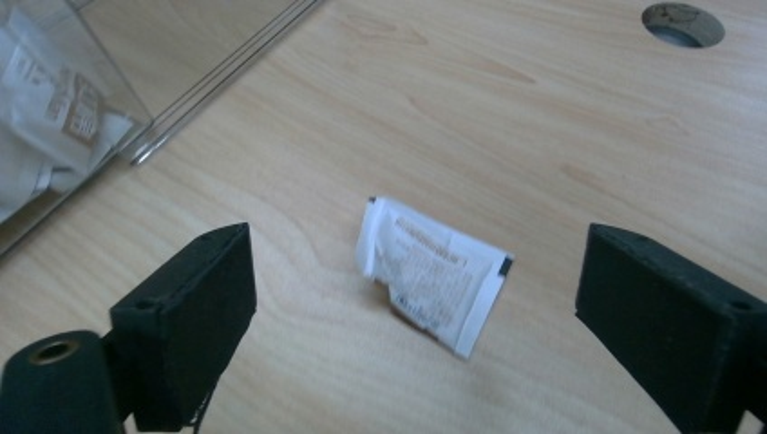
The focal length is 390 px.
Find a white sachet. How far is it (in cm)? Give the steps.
Pixel: (431, 272)
Edge pixels: (356, 245), (491, 308)
Size in the image = sqrt((491 - 356)^2 + (308 - 245)^2) = 149 px
Physical size ≈ 5.9 cm
Distance from the camera = focal length * physical size / size in the image = 390 * 5.9 / 149 = 15.4 cm
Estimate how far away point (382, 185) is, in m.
0.194
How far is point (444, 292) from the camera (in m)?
0.146
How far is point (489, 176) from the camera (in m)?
0.196
